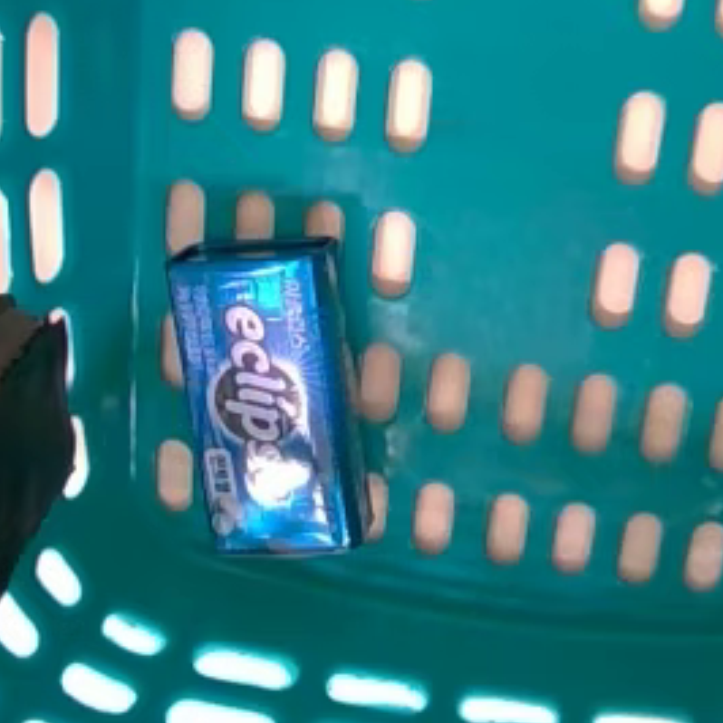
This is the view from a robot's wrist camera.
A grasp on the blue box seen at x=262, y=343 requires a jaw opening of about 39 mm.
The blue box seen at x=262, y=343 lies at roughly 253 mm from the camera.
